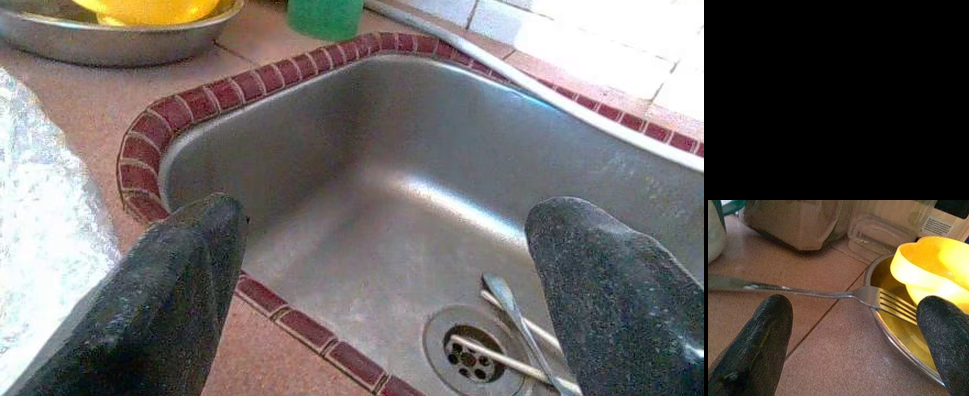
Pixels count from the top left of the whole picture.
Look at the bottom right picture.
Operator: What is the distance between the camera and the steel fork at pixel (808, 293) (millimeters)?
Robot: 178 millimeters
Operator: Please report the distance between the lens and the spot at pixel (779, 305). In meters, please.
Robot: 0.086 meters
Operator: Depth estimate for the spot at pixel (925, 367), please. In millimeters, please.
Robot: 109 millimeters
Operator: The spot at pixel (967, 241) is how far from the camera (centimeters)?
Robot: 23.5 centimeters
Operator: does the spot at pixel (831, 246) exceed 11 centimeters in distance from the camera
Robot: yes
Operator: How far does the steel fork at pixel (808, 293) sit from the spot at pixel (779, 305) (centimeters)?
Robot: 9.2 centimeters
